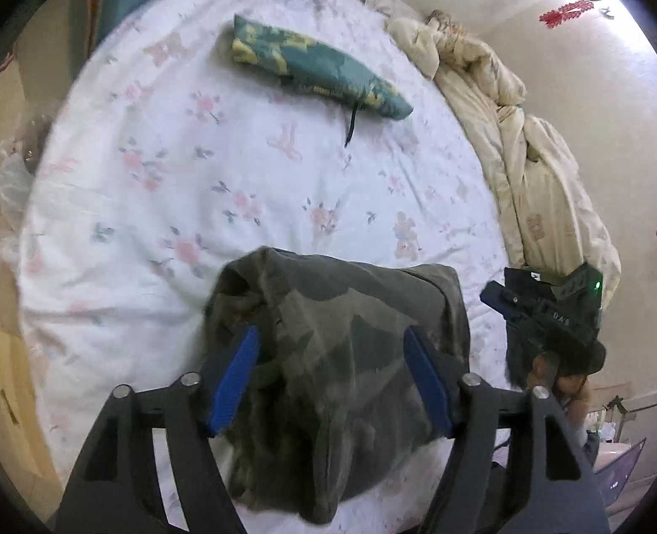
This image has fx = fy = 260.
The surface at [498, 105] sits 26.9 inches from the camera.
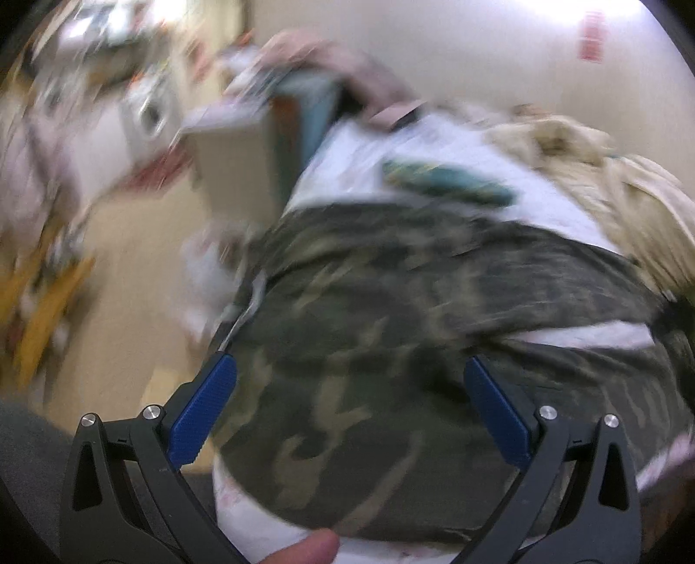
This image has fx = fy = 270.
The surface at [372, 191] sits 20.5 inches from the camera.
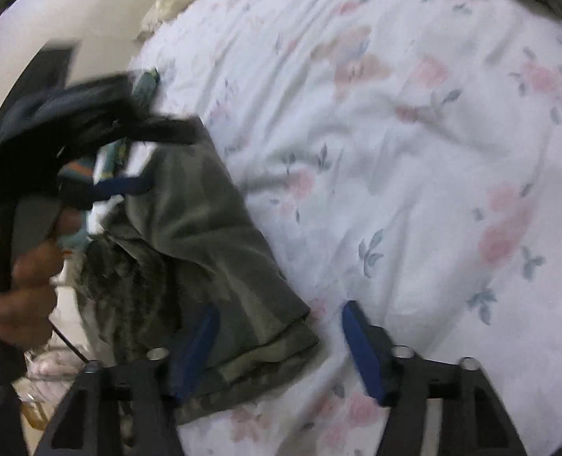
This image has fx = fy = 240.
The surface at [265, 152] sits 6.4 inches from the camera.
